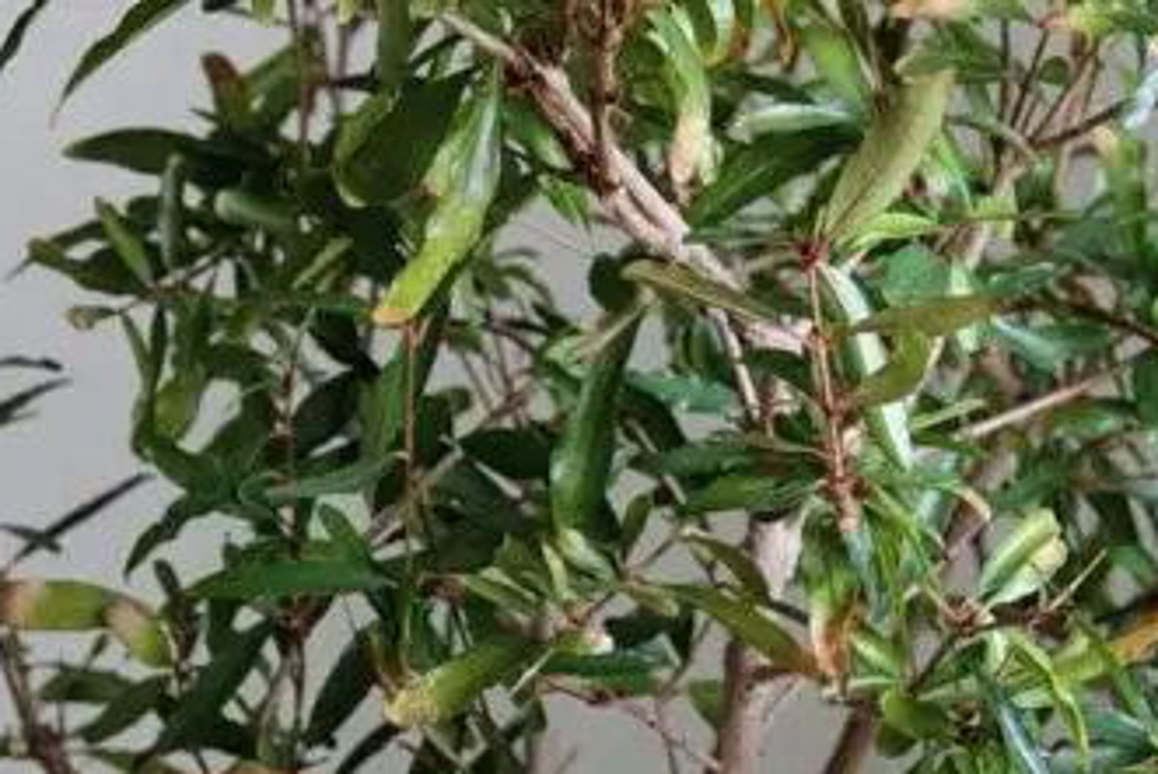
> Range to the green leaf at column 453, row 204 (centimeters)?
Around 55.8 centimeters.
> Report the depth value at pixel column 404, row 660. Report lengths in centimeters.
Around 63.4 centimeters.
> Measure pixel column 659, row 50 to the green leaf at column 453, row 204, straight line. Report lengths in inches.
Around 1.5 inches.
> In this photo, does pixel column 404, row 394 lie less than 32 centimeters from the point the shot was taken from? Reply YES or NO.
NO.
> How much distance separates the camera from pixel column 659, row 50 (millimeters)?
Around 572 millimeters.
